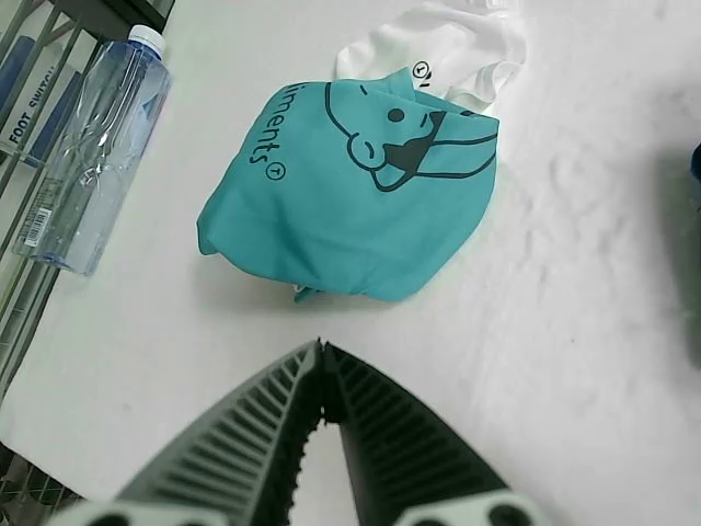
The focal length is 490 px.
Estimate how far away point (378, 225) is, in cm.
29.5
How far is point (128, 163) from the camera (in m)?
0.463
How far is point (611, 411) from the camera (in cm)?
24.2
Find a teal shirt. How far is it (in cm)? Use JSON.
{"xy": [358, 181], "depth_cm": 29.7}
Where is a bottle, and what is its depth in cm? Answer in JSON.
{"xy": [64, 232], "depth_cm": 41.7}
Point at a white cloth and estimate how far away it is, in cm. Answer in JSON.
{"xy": [461, 48], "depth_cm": 34.3}
